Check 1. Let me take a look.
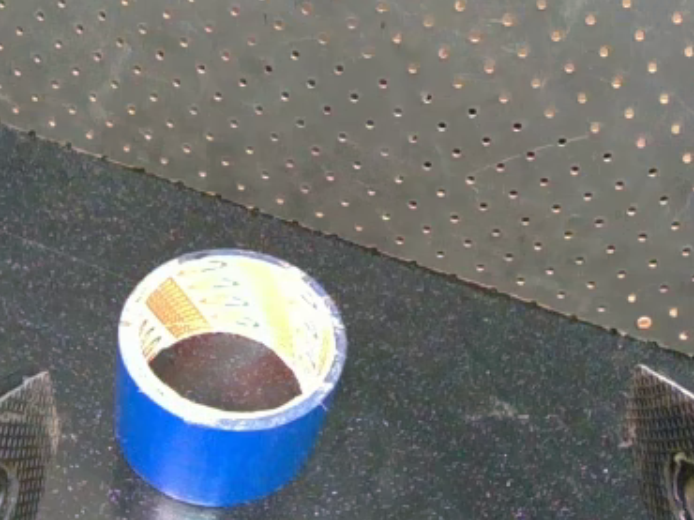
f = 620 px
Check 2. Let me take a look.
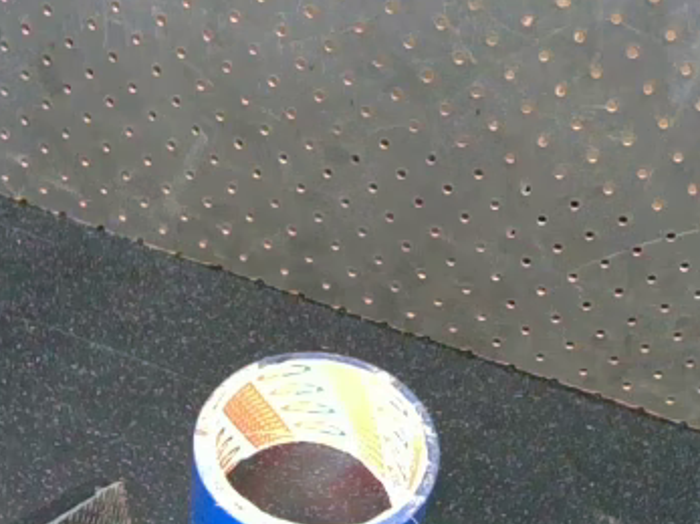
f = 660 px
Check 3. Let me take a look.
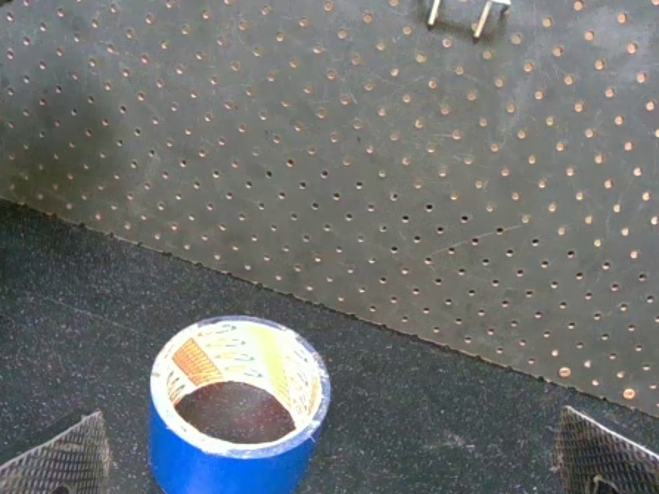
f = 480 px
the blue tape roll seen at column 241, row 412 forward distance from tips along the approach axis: 136 mm
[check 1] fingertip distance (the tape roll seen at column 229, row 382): 197 mm
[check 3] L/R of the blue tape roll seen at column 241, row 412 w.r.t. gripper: left
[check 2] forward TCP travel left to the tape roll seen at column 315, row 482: 136 mm
